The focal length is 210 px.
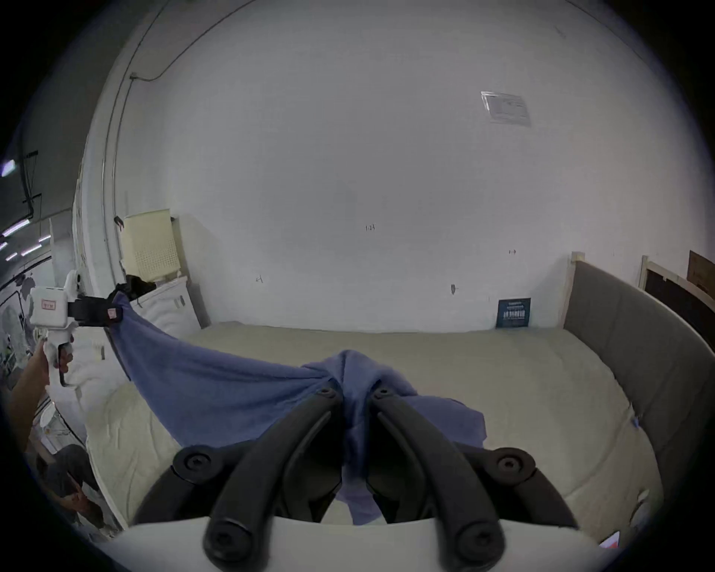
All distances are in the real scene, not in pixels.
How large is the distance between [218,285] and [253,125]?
1.00 metres

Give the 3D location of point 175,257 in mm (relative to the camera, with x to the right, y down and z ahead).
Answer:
(-1280, -203, 1119)

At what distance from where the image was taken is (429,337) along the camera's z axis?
87.7cm

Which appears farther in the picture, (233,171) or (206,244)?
(206,244)

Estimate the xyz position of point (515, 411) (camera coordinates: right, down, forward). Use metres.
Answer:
(0.432, 0.341, 0.403)

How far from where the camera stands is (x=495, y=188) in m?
0.68

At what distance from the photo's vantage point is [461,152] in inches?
26.34

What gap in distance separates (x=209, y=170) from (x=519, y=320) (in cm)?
188.4

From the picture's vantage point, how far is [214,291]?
1236mm

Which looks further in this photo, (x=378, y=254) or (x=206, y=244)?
(x=206, y=244)

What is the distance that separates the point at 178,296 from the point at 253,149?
1.02m

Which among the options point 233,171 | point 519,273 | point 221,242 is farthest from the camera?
point 221,242

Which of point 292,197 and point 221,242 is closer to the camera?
point 292,197

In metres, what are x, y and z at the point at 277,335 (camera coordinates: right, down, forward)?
(-0.413, 0.256, 1.029)

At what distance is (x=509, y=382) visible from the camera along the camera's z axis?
51.1 cm

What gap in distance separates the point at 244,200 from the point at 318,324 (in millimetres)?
776

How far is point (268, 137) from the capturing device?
0.82 meters

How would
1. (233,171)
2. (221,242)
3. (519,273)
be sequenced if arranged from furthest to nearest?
(221,242)
(233,171)
(519,273)

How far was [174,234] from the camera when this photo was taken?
3.773 ft

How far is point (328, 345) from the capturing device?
35.43 inches

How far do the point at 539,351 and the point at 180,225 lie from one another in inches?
85.95

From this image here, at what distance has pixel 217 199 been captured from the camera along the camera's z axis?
3.273 feet

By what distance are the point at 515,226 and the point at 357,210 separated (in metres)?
0.68
